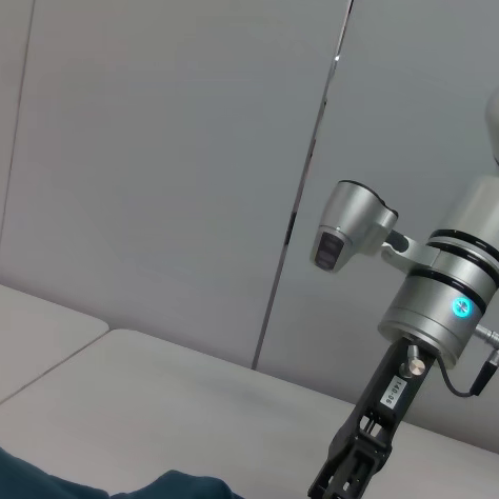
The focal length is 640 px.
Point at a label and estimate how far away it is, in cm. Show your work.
Pixel: (396, 387)
Edges: (386, 406), (400, 379)
Size in the image = √((400 - 386)² + (406 - 379)²) = 30 px
Real size ≈ 2.2 cm
Distance = focal length × real size / size in the image = 640 × 2.2 / 30 = 46.9 cm
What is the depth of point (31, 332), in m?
0.773
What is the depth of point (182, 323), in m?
0.843
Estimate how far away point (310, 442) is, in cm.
65.7
